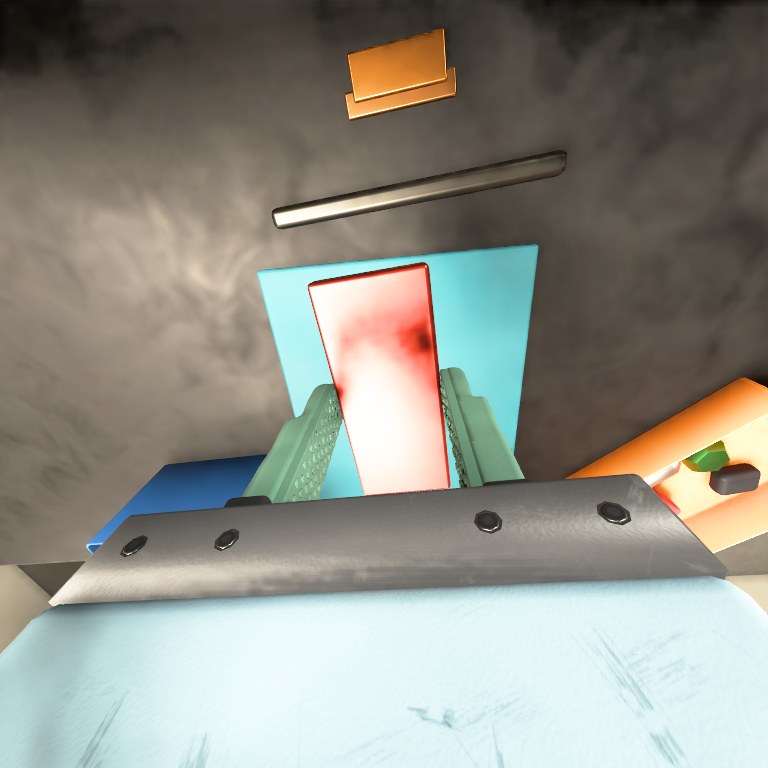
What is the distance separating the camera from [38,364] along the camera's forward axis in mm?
391

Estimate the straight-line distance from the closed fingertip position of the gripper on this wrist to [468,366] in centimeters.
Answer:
22.1

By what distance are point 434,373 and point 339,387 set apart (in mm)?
45

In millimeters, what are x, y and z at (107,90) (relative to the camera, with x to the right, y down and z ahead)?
(-235, -249, 264)

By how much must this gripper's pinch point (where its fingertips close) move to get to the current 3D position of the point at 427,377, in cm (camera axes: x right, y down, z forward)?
(1.7, -0.8, -1.1)

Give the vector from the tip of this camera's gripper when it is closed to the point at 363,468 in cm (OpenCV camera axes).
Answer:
(-1.4, 4.1, 1.6)

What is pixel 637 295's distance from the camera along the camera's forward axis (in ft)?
1.035

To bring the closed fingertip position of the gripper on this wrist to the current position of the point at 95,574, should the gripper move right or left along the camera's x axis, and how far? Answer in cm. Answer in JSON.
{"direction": "left", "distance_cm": 5.8}

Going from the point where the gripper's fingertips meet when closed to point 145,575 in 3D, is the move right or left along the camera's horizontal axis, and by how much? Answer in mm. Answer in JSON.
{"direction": "left", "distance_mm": 47}

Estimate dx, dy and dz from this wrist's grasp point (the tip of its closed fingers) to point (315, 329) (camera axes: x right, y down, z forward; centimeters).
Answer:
(-7.8, -6.5, 18.9)

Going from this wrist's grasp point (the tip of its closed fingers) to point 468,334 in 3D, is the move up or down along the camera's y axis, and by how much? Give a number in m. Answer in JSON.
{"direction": "up", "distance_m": 0.058}

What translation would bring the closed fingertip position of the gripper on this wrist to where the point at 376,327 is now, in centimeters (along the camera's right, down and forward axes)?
(-0.6, -2.9, -2.0)

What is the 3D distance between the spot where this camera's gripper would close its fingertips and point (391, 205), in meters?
0.206

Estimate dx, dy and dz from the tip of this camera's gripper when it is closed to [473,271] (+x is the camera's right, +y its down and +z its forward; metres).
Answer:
(0.085, -0.116, 0.153)

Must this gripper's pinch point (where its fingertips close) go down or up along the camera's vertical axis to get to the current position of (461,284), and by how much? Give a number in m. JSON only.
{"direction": "up", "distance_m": 0.105}

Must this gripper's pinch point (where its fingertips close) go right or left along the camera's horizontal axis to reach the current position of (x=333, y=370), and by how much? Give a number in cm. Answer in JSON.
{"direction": "left", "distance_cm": 2.6}

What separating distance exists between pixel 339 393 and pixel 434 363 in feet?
0.153

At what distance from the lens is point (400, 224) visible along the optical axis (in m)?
0.298

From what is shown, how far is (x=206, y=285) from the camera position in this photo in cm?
33.4

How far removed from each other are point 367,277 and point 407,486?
113 millimetres
